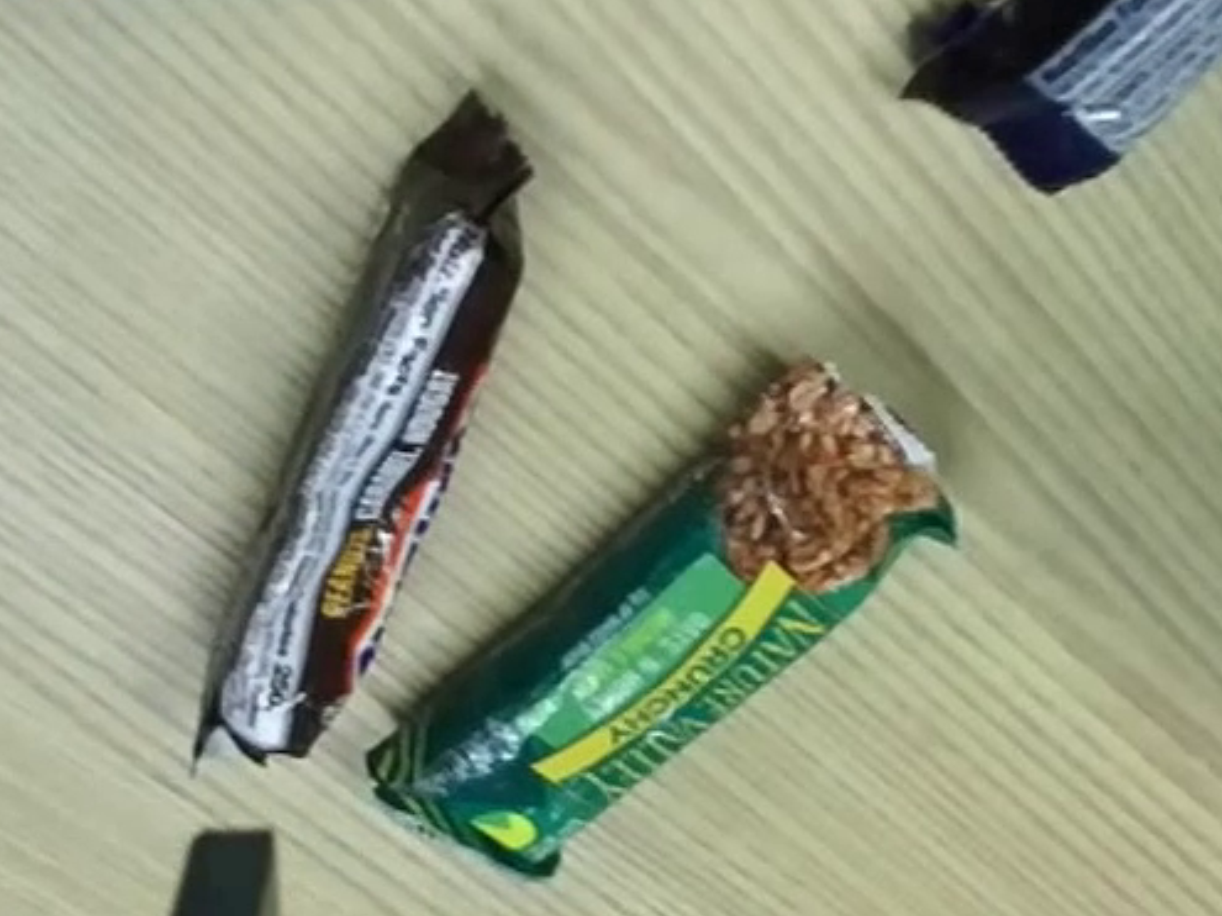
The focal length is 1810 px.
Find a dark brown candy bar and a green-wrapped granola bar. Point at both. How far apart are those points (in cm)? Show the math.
Dark brown candy bar: pixel (369, 477), depth ≈ 32.4 cm
Green-wrapped granola bar: pixel (643, 670), depth ≈ 35.7 cm
Difference in the image plane ≈ 6.3 cm
Depth difference = 35.7 − 32.4 = 3.3 cm
Distance = √(difference in the image plane² + depth difference²) = √(6.3² + 3.3²) = 7.1 cm
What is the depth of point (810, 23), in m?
0.311
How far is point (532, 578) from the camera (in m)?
0.374
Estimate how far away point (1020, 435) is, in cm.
36.2
